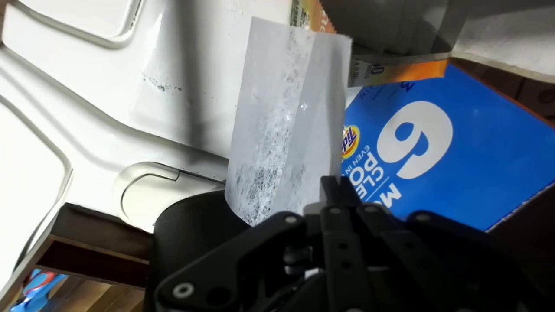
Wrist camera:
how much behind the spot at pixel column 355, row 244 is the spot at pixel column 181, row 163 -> ~13.3 inches
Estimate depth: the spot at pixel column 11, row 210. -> ~17.5 inches
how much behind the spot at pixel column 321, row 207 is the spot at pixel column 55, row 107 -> ~8.7 inches
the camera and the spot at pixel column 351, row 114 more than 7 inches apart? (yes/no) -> Yes
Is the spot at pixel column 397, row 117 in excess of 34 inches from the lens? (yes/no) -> No
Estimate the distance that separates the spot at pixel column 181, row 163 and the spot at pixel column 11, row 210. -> ~9.7 inches
